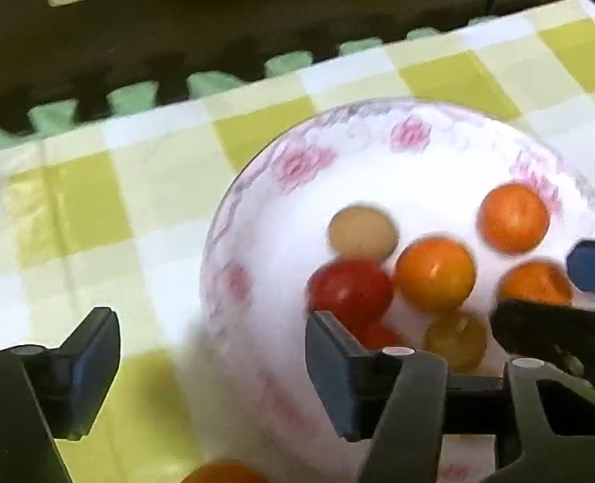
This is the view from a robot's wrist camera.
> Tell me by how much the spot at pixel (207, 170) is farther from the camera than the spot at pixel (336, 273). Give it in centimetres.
6.5
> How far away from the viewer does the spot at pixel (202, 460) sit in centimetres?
21.5
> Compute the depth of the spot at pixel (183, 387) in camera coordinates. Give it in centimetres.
23.1
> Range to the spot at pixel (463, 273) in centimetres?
22.8
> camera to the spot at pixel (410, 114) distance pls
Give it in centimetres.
27.9
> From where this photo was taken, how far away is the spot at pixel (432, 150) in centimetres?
28.3
